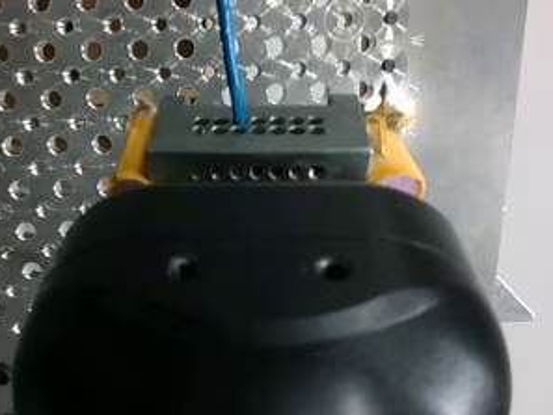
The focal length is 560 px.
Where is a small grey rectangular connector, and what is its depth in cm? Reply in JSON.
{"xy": [300, 144], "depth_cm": 11.9}
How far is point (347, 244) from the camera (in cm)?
8.0
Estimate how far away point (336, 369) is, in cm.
6.8
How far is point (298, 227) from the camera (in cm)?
8.4
